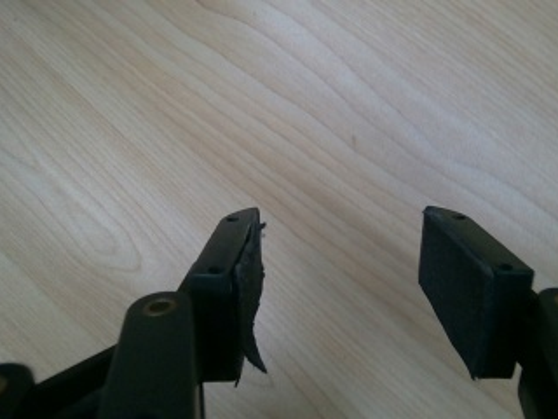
From where the camera sits, does point (450, 311) lie nearer than point (342, 381)? True or false? Answer: true
For this image, determine the depth of point (40, 355). (in mm) Digits only. Answer: 170
What is the Euclidean distance between point (382, 42) and point (342, 381)? (in mm) Digits only. Answer: 145
Compute the depth of point (382, 53) in camera coordinates. (in mm) Digits only. Answer: 164
